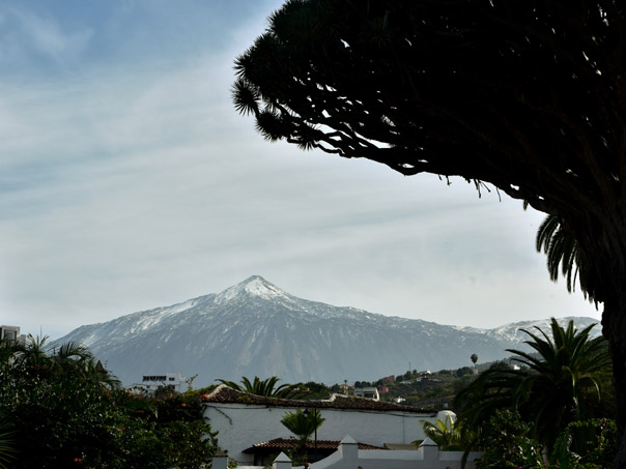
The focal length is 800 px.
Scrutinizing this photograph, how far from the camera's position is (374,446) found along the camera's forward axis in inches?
1513

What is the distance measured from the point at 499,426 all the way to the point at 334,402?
21324 millimetres

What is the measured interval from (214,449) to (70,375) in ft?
15.0

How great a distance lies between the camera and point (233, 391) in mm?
40844

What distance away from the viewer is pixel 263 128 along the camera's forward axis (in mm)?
16672

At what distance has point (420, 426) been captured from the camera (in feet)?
137

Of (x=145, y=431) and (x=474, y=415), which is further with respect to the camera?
(x=474, y=415)

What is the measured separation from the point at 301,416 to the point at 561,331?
12923 mm

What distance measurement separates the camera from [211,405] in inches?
1420

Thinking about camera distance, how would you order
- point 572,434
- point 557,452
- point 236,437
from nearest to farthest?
1. point 557,452
2. point 572,434
3. point 236,437

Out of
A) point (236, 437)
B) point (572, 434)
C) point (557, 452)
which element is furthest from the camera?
point (236, 437)

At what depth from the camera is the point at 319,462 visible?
23.5m

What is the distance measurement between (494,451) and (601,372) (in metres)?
6.14

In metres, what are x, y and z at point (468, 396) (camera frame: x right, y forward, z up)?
(5.02, 25.64, -5.20)

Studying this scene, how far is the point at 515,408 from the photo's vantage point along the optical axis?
866 inches

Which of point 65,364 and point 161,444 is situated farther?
point 65,364

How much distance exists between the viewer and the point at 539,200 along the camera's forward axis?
50.3 feet

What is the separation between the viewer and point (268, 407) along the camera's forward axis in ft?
122

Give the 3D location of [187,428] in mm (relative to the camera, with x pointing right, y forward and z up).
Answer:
(-3559, 22531, -5477)

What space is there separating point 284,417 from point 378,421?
6233 millimetres

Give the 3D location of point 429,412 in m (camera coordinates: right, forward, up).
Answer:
(6.24, 42.66, -9.54)

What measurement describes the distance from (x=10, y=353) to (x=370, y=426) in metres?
21.9

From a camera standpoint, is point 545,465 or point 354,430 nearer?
point 545,465
